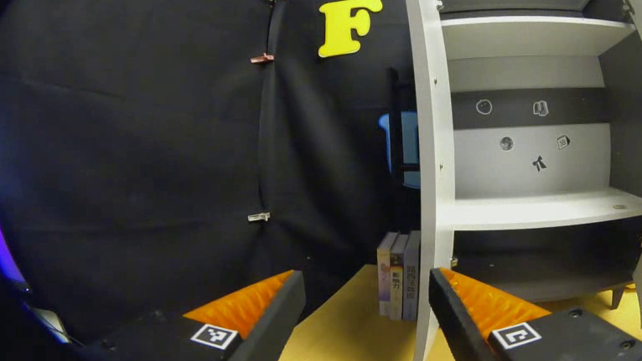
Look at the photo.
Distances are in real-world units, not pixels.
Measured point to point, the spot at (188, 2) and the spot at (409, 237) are 1116 mm apart.
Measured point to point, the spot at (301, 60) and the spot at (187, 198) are 773 mm apart.
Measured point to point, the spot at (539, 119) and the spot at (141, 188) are 1130 mm apart.
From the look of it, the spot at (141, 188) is 646 mm from the camera.
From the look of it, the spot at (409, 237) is 689 mm from the camera.
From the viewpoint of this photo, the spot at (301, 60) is 1040 mm away.
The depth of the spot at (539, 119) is 529 mm.
